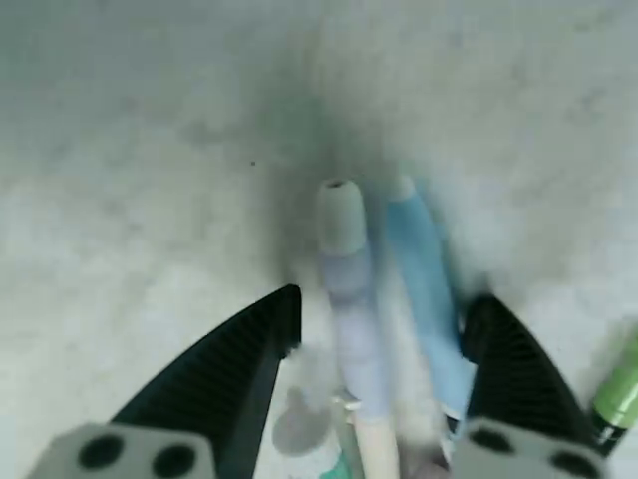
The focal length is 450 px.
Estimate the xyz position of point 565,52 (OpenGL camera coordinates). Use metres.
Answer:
(0.057, 0.044, -0.107)

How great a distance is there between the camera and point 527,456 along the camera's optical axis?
0.248 ft

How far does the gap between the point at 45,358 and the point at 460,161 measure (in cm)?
15.8

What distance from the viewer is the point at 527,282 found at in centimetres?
13.6

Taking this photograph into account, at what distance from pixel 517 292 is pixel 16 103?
0.153m

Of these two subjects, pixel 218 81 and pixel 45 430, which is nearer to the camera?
pixel 218 81

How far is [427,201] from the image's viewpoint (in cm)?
12.7

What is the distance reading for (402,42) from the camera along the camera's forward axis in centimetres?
10.9

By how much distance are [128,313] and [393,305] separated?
87 millimetres

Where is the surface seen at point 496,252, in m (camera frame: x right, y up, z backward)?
(0.050, -0.004, -0.132)

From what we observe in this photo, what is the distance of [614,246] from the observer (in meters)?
0.129

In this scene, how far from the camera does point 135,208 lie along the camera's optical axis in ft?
0.436

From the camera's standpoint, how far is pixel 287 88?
0.115 meters

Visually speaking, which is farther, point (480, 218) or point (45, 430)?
point (45, 430)

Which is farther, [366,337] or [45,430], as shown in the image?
[45,430]

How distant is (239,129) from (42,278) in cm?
8.5

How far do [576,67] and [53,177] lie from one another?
0.470ft

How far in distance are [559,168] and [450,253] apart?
3.7 centimetres

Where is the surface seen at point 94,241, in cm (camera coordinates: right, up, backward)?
(-7.2, -0.1, -13.9)

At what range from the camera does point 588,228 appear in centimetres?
12.7

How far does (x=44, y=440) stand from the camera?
0.185m
